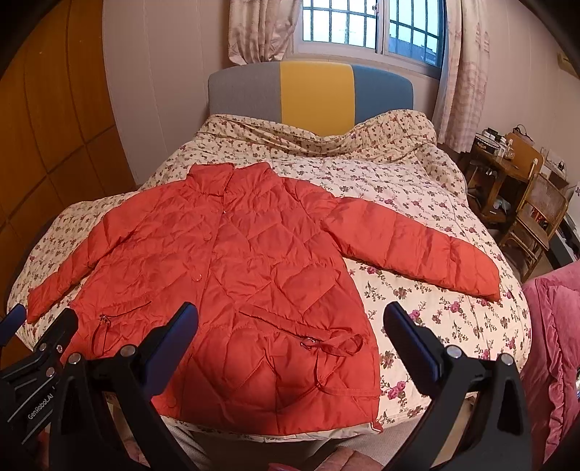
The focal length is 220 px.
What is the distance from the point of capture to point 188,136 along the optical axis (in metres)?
1.378

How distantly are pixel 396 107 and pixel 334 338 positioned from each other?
1256 mm

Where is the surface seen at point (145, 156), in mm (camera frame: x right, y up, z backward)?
(-1166, 703, -1457)

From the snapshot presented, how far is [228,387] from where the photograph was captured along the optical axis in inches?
8.54

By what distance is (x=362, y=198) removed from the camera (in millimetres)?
502

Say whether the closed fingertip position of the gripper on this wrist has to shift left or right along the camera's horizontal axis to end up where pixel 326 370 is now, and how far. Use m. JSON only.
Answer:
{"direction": "right", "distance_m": 0.045}

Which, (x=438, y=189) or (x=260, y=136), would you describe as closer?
(x=438, y=189)

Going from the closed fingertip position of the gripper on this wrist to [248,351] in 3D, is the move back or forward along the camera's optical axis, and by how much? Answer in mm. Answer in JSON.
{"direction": "forward", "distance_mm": 119}

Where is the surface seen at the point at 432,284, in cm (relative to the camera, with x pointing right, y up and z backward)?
(27.7, -8.0, -35.9)

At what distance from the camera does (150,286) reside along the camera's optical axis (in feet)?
1.049

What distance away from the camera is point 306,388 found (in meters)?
0.218

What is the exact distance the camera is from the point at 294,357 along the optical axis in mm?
243

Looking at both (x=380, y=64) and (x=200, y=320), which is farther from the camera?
(x=380, y=64)

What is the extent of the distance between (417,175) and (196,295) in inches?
35.07

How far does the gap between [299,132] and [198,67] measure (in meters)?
0.866

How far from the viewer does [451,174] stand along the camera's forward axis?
78.2cm

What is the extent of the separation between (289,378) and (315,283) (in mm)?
154

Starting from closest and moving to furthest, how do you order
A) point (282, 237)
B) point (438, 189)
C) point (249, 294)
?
point (249, 294) < point (282, 237) < point (438, 189)

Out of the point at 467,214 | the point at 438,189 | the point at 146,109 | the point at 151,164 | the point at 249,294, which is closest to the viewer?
the point at 249,294

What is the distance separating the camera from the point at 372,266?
39.7 cm

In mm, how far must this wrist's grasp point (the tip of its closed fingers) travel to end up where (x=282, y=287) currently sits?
213

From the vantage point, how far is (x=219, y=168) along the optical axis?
21.56 inches

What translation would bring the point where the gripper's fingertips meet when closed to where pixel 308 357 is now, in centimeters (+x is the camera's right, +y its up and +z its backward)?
(2.3, -10.2, -11.4)

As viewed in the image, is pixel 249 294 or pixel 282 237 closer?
pixel 249 294

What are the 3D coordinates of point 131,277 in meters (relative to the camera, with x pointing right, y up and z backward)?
(-0.290, -0.065, -0.335)

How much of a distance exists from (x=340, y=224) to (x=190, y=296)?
0.300 meters

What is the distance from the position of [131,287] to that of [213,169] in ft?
1.193
